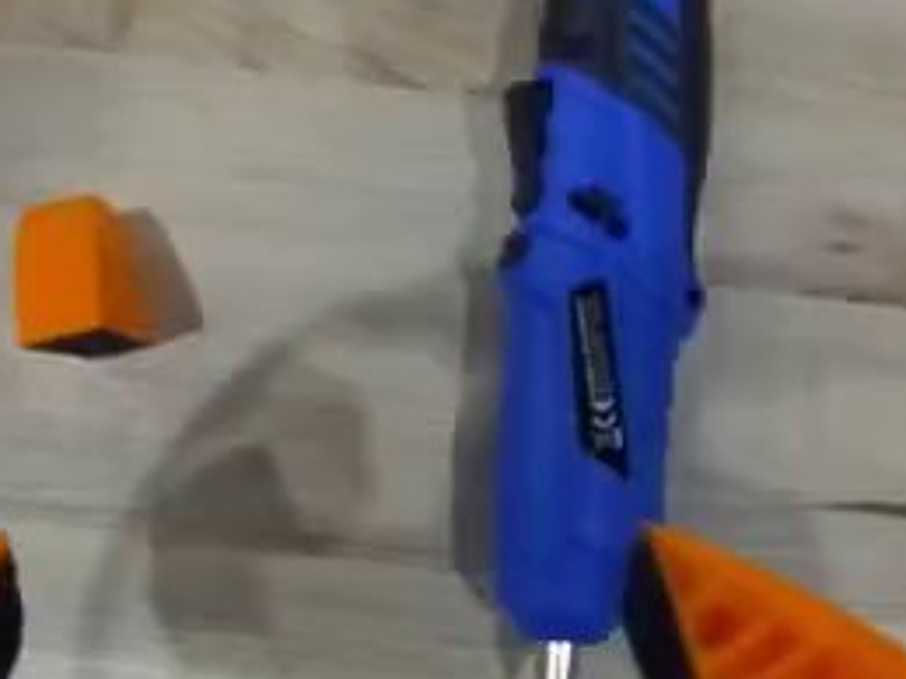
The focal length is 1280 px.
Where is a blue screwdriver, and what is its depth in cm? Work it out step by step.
Pixel: (610, 120)
Edge pixels: (506, 308), (699, 313)
Size in pixels = √((699 - 506)² + (313 - 308)²) = 193 px
Real size ≈ 5.1 cm
Distance = focal length · real size / size in pixels = 1280 · 5.1 / 193 = 33.8 cm
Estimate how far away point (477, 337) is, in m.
0.37
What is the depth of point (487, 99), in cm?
36.6
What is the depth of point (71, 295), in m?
0.29
